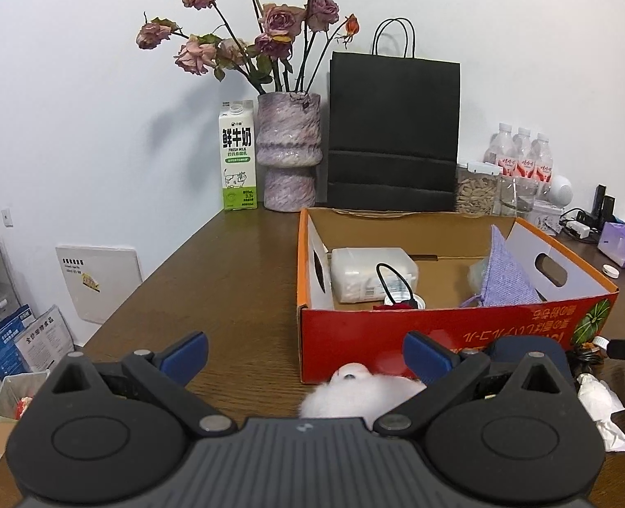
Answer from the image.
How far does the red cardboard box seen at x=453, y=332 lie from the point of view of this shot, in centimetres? 19.5
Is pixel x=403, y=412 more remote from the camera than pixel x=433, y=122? No
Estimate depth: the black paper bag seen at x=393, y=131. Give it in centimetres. 54.2
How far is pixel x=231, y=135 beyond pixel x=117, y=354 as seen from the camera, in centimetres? 34.5
